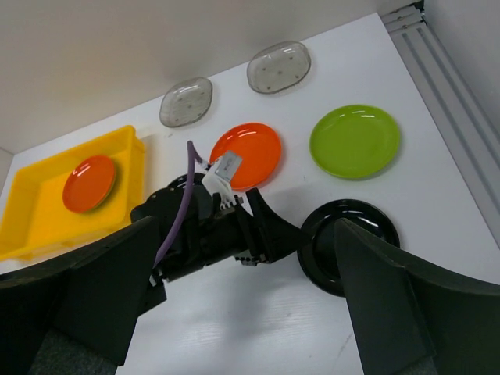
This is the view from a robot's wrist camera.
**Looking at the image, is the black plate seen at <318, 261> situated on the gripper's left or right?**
right

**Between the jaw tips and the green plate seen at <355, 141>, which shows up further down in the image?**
the jaw tips

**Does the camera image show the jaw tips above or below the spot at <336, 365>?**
above

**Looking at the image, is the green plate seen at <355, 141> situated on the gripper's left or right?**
right

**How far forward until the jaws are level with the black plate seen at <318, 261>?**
13.6 centimeters

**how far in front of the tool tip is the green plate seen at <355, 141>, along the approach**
33.0 centimeters

